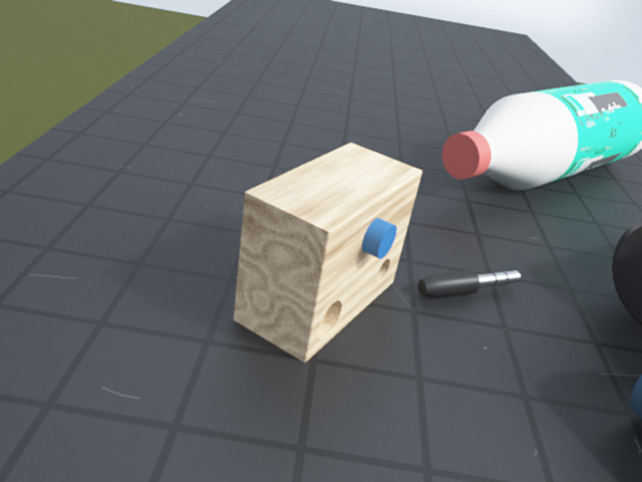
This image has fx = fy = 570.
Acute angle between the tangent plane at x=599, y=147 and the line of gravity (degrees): 5
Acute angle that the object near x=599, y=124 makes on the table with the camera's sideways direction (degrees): 39
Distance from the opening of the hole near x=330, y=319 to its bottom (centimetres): 0.6
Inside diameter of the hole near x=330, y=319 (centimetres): 1.8
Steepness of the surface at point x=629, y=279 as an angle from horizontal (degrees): 90
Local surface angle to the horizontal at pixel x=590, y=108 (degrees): 35
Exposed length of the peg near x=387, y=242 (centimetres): 0.8
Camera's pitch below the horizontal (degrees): 31
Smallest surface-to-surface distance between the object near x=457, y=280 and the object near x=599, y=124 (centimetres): 8.2
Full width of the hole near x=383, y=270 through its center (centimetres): 1.3
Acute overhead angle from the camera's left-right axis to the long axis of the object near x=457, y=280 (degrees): 21
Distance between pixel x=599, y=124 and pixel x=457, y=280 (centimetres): 21.3
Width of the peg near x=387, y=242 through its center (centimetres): 1.6
